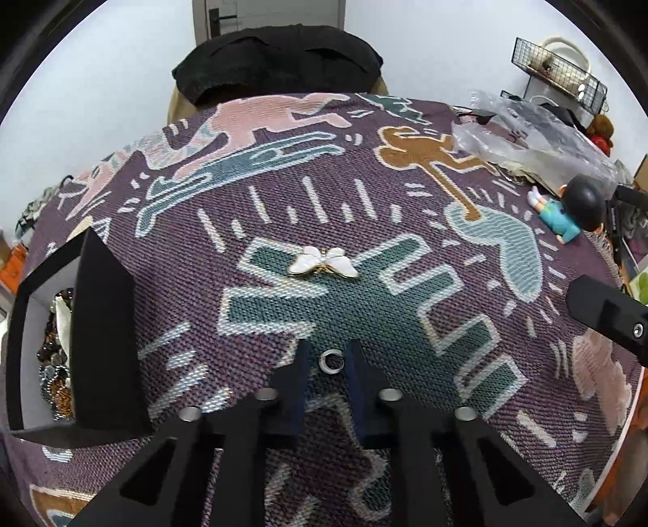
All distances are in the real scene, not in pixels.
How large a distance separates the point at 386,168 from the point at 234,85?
0.396 meters

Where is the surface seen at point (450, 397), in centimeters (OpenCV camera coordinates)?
(6.9, 6.3, 11.5)

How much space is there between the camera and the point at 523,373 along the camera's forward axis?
11.8cm

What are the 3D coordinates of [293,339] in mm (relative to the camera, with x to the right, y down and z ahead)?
(-18, 31, 132)

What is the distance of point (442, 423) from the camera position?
2.51 inches

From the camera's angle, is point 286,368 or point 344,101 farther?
point 344,101

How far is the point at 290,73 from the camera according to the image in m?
0.395

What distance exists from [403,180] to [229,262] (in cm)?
17.3

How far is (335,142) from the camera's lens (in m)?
0.252

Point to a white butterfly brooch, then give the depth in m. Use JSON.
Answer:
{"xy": [324, 262], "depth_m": 0.153}

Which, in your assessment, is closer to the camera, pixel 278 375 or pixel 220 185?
pixel 278 375

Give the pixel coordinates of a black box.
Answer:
[103,324]

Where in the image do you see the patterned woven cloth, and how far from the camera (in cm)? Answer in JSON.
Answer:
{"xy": [405, 324], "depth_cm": 13.9}

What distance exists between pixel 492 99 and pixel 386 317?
394 mm

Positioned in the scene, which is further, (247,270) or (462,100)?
(462,100)

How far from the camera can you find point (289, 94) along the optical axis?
0.299 m

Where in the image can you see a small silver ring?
(331, 360)

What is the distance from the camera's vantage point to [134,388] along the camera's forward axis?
0.100 metres

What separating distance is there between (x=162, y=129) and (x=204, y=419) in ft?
1.263

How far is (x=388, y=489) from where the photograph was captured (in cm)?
8.8

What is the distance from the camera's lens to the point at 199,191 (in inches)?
7.93
